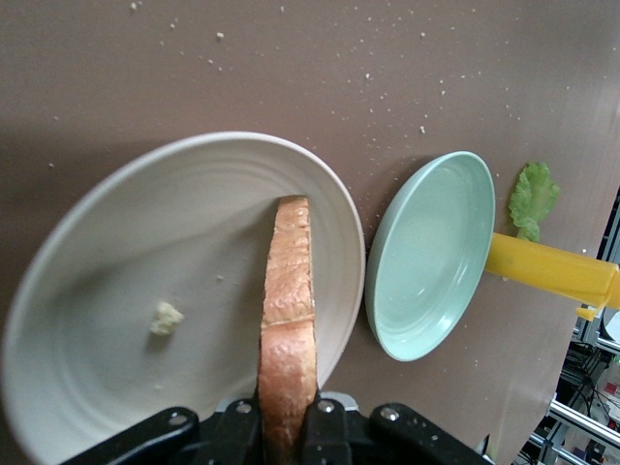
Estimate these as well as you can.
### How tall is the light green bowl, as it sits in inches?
1.0 inches

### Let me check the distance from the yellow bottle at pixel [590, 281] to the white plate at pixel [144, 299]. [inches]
15.7 inches

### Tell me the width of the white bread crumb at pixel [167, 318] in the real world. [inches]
0.5 inches

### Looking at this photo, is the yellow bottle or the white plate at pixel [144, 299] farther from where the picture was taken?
the yellow bottle

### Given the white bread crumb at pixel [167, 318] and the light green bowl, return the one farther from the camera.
the light green bowl

